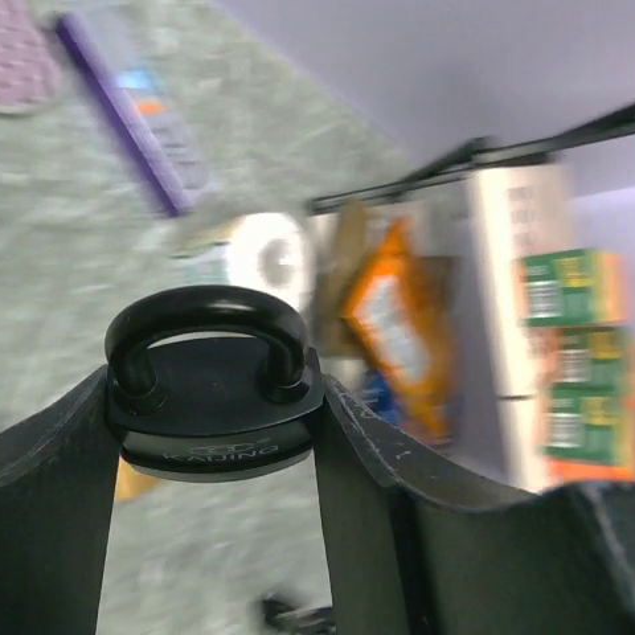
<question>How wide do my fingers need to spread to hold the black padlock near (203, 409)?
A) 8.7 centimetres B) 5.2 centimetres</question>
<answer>B) 5.2 centimetres</answer>
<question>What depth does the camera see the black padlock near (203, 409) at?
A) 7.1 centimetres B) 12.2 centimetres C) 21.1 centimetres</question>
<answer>B) 12.2 centimetres</answer>
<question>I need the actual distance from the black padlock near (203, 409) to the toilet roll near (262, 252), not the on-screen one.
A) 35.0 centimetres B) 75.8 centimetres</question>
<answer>A) 35.0 centimetres</answer>
